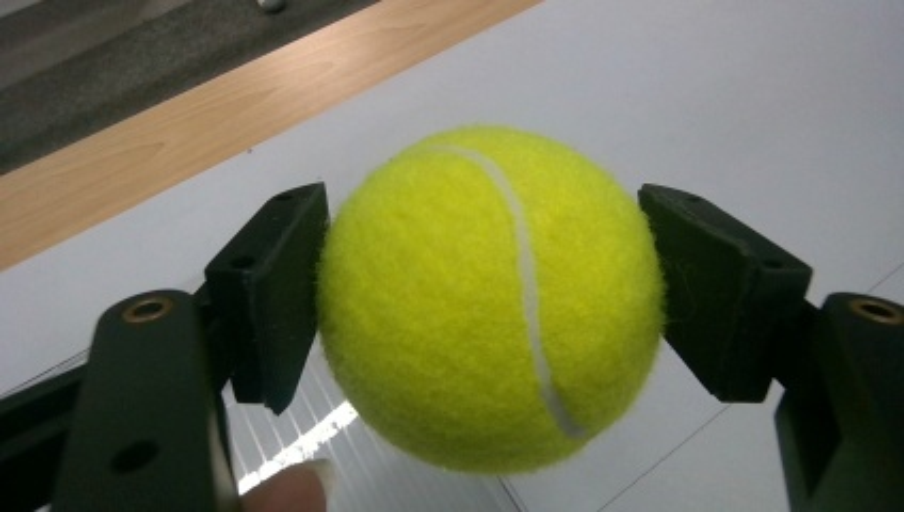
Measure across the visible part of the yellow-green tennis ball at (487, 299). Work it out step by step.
True size ≈ 6.8 cm
Opposite edges: (318, 299), (662, 299)
Size in pixels = 662 - 318 = 344 px
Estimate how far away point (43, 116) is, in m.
1.210
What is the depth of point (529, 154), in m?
0.091
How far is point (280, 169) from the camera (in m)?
0.310
